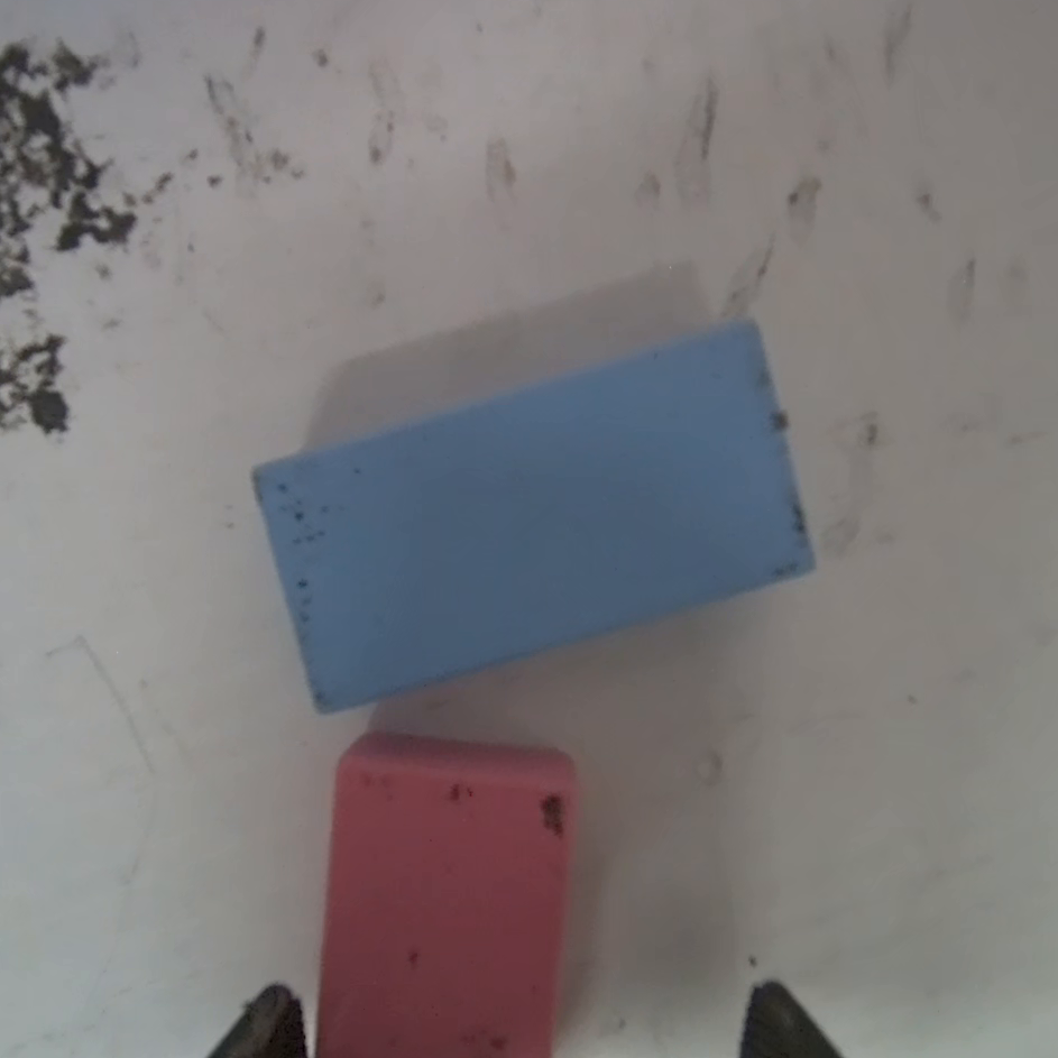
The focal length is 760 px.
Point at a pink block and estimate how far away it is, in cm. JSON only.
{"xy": [451, 815], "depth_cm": 8.5}
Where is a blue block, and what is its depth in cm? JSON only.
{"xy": [578, 506], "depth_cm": 8.7}
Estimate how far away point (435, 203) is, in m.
0.10
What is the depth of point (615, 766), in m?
0.10
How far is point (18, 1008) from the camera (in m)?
0.10
